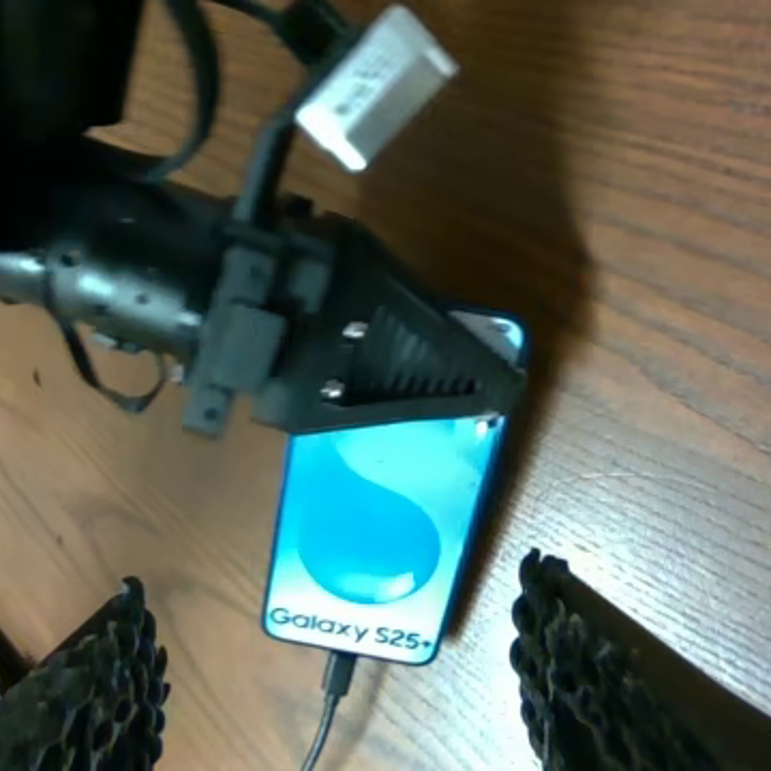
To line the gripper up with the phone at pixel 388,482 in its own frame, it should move 1.1in to the right and 2.9in down.
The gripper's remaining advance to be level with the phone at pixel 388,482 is 6.0in.
